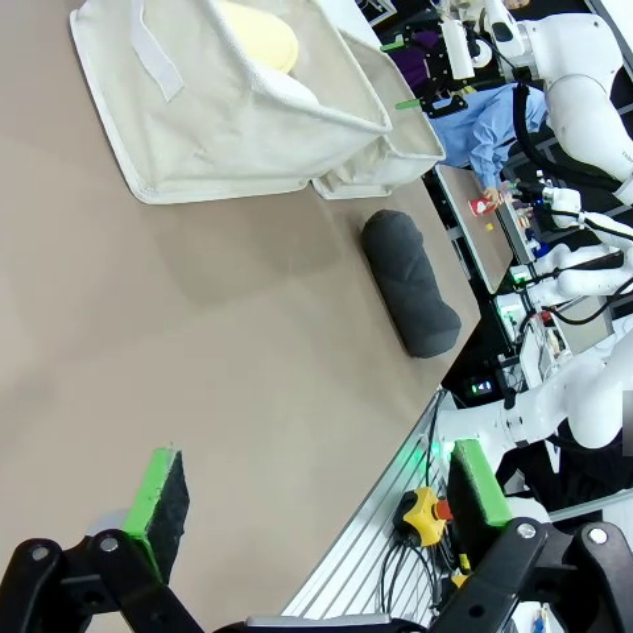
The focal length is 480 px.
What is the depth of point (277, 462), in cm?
37.5
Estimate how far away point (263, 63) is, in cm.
45.1
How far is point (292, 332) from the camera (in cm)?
45.3
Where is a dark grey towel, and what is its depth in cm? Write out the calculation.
Pixel: (413, 280)
Edge pixels: (377, 213), (441, 353)
Span in pixels = sqrt((441 - 377)^2 + (353 - 213)^2) = 154 px
Real span: about 21.0 cm
Distance from the camera = focal length * real span / span in pixels = 480 * 21.0 / 154 = 65.5 cm
